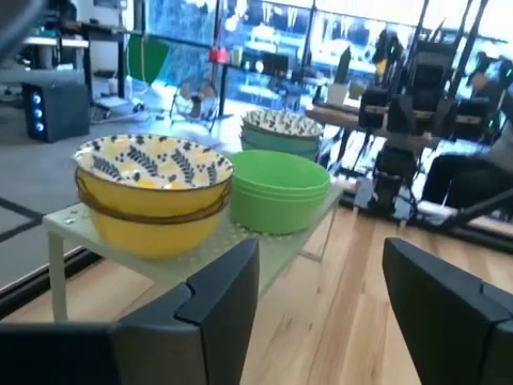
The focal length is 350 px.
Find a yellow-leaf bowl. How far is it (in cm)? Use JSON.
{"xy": [153, 178], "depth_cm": 33.5}
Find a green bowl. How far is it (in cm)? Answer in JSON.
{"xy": [258, 210], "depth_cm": 34.5}
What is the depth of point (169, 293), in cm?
7.0
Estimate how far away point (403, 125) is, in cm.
52.9
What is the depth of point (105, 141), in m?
0.294
